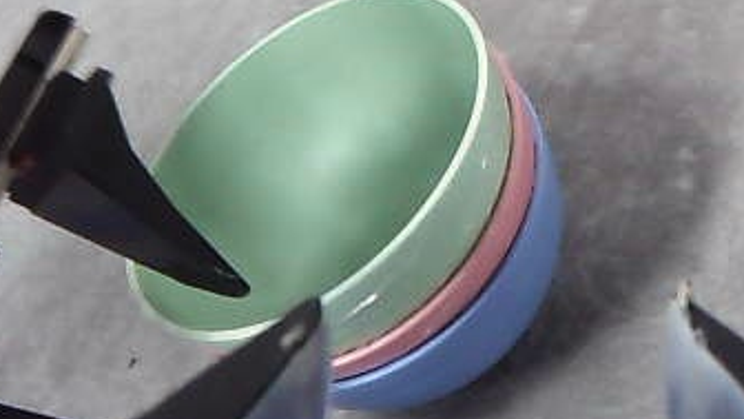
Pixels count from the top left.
Aligning the TCP with the green bowl at (337,145) requires a shift to the left.
Along the camera's viewing axis, the green bowl at (337,145) is 16.4 inches out.
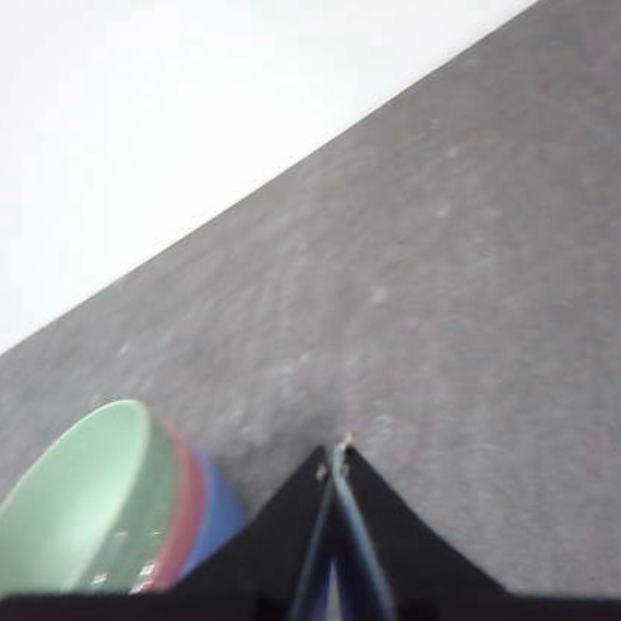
Aligning the TCP with the green bowl at (69,516) requires a shift to the left.
Along the camera's viewing axis, the green bowl at (69,516) is 16.9 inches out.
